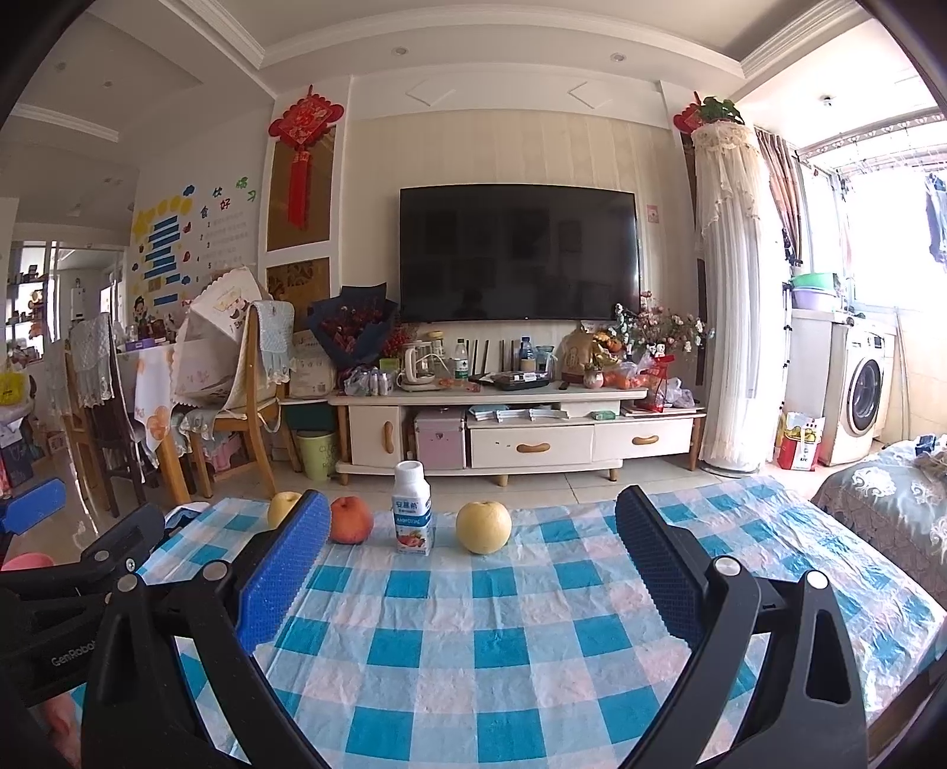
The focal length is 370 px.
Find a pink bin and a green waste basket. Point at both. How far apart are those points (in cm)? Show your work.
Pink bin: at (438, 428), depth ≈ 154.8 cm
Green waste basket: at (317, 447), depth ≈ 166.2 cm
Gap in the image plane ≈ 63.2 cm
Depth gap = 166.2 − 154.8 = 11.4 cm
Straight-line distance = √(gap in the image plane² + depth gap²) = √(63.2² + 11.4²) = 64.2 cm
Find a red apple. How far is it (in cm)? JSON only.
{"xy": [353, 522], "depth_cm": 49.7}
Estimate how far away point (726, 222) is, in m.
1.290
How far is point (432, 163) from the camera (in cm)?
163.9
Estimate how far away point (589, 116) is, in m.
1.554
